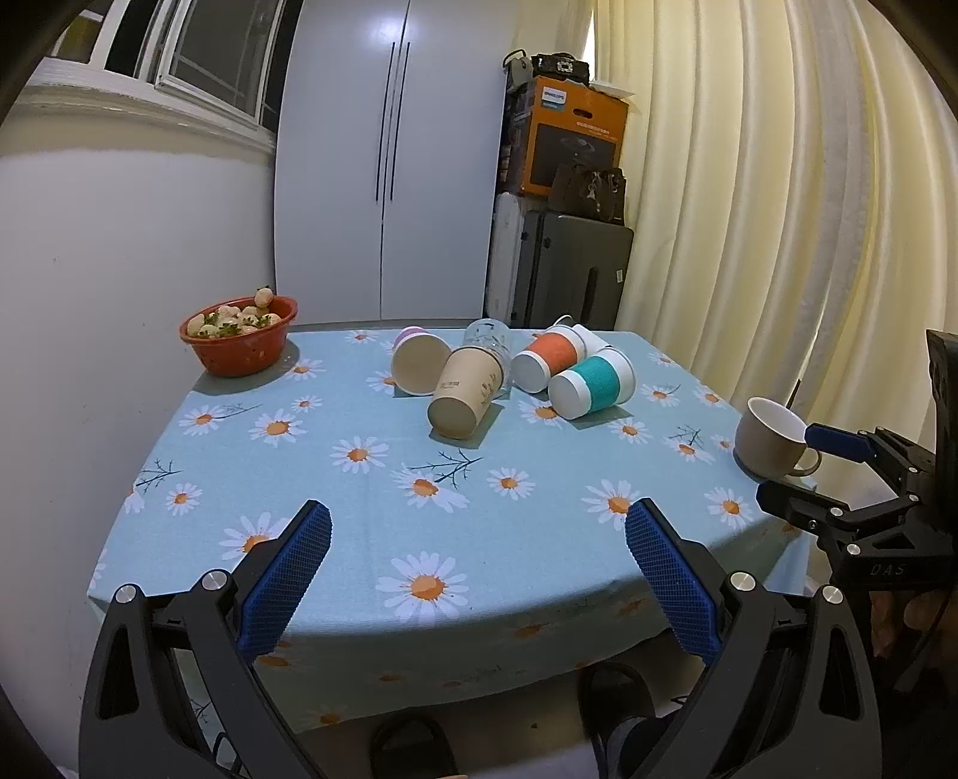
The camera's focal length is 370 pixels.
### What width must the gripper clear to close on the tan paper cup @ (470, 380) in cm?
~5 cm

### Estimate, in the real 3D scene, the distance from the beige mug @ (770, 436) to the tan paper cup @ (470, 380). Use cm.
~34 cm

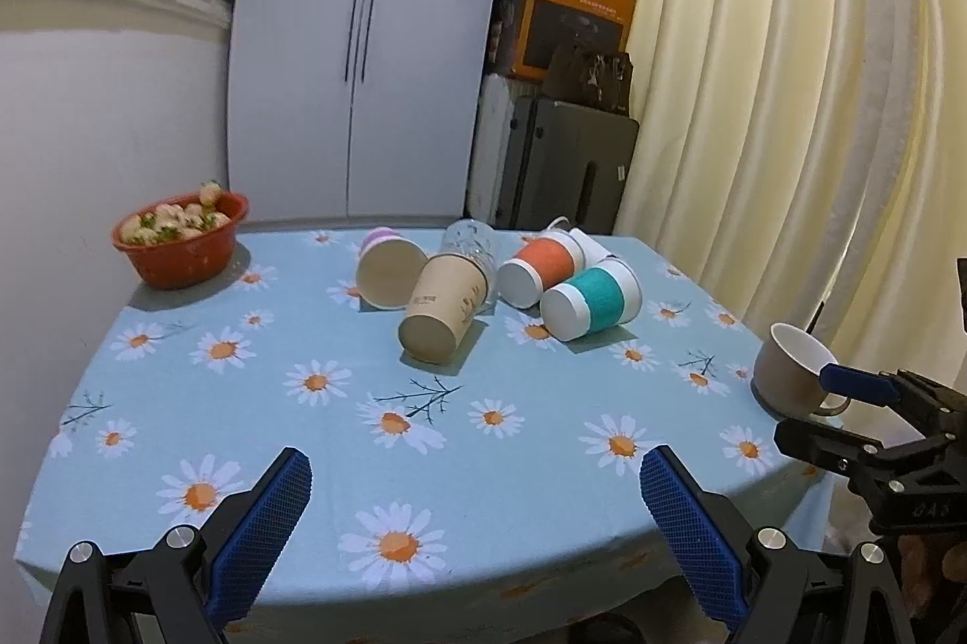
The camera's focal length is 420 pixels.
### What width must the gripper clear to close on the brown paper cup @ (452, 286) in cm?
~6 cm

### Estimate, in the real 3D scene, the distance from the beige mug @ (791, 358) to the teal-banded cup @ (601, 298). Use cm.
~21 cm

